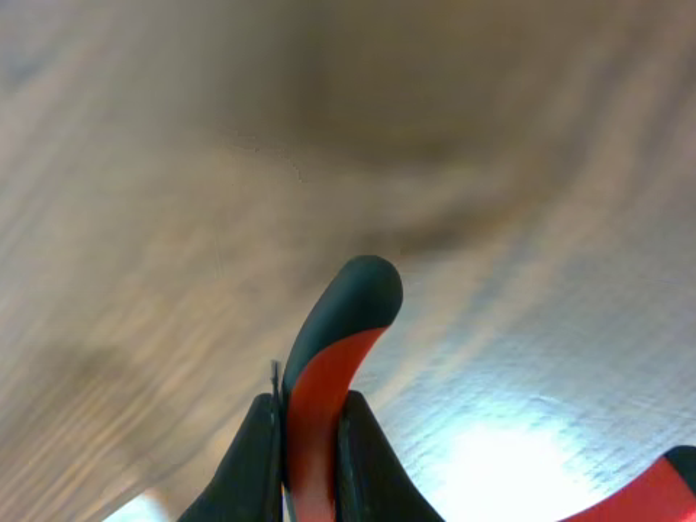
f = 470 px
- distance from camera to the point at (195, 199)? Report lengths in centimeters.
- It's 21.5 centimeters away.
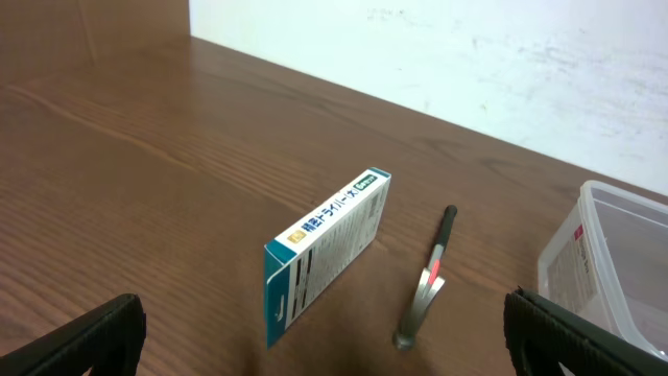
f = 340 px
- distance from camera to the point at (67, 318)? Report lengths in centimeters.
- It's 22.8 centimeters away.
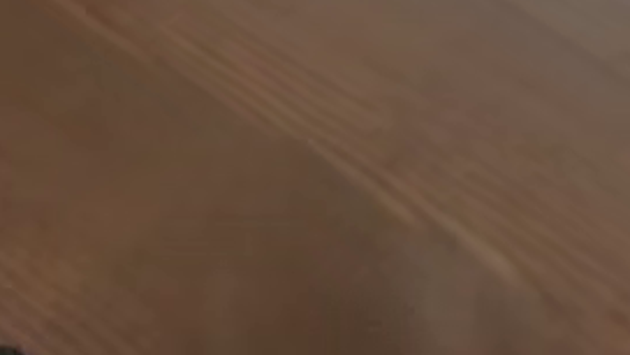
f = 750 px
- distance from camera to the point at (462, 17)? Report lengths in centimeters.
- It's 48.4 centimeters away.
